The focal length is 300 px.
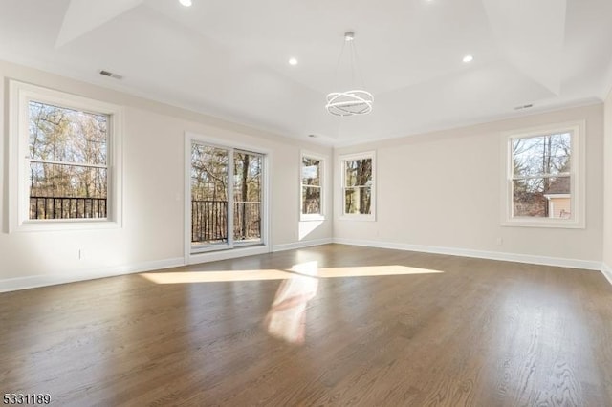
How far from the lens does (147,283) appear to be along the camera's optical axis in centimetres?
396

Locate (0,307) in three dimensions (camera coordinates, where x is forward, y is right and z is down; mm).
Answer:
(2967, -3065, 1041)

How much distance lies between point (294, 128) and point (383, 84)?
7.19 ft

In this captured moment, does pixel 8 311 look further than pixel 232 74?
No

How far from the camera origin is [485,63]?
466 cm

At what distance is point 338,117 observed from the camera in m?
6.91

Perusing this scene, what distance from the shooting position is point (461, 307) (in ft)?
10.0

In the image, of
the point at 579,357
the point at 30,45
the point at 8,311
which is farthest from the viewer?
the point at 30,45

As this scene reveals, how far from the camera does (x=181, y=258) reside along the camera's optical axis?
204 inches

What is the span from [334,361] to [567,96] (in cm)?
559

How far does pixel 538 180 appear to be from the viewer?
543cm

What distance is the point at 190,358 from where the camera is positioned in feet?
6.53

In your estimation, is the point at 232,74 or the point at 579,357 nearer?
the point at 579,357

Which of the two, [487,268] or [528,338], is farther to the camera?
[487,268]

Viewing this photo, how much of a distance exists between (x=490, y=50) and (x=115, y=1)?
15.7ft

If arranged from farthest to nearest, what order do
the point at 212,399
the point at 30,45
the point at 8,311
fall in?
the point at 30,45, the point at 8,311, the point at 212,399

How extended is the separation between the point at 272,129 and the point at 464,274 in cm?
473

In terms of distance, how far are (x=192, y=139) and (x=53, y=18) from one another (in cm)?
246

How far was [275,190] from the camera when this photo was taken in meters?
6.81

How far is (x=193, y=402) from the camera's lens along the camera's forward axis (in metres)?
1.54

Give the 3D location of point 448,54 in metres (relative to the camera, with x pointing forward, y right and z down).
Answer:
(4.39, 2.11, -2.21)

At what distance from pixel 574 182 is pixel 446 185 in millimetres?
2061

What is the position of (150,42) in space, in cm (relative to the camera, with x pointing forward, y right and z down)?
(378, -198, -206)
